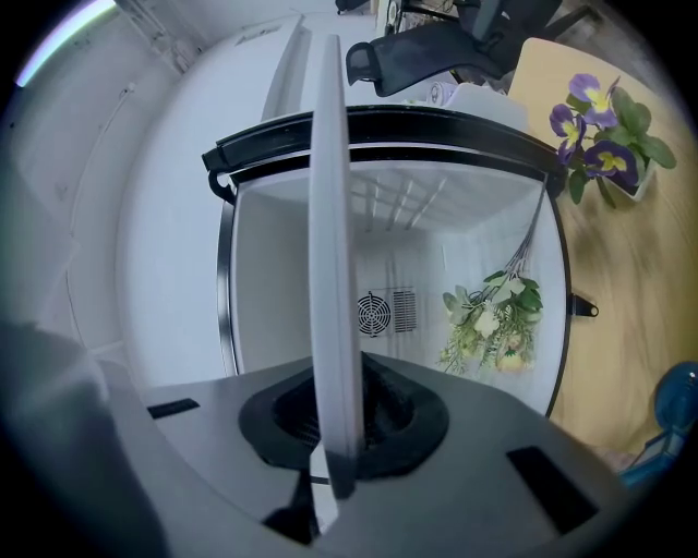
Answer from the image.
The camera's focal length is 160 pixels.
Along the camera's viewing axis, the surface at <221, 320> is 0.147 m out.
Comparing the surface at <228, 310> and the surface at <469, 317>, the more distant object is the surface at <469, 317>.
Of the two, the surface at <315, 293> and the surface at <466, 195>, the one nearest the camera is the surface at <315, 293>.
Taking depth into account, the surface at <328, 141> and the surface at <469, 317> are 0.286 m apart.
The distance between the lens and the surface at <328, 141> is 0.073 m.
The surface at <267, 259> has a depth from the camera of 0.197 m.
